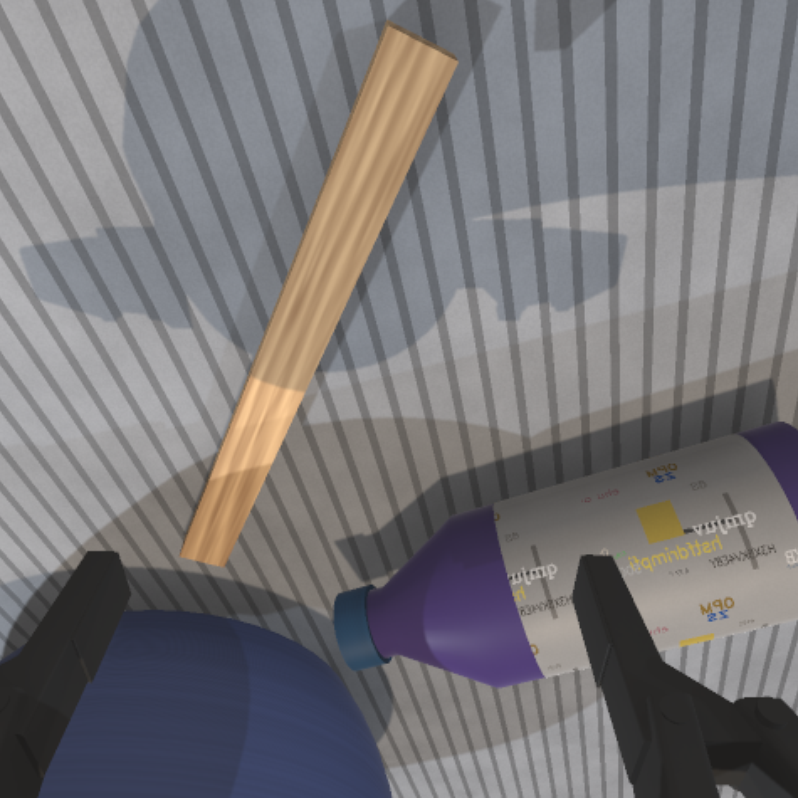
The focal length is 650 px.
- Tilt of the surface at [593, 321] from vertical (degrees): 90
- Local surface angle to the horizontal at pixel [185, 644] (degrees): 66
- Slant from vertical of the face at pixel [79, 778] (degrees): 2
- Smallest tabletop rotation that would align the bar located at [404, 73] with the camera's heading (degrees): 28
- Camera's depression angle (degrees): 52
